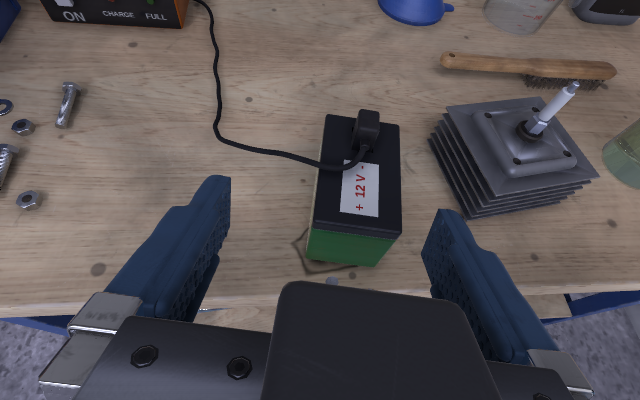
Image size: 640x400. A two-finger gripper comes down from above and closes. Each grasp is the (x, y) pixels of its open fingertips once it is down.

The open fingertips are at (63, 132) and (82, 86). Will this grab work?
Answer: Yes

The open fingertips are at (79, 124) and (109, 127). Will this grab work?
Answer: No

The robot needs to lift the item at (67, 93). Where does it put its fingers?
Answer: [[53, 106], [83, 109]]

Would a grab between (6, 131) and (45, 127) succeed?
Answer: Yes

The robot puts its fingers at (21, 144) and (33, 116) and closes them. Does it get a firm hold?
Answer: Yes

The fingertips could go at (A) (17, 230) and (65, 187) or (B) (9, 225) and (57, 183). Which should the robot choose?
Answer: B

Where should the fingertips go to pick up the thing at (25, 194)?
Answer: [[11, 217], [50, 188]]

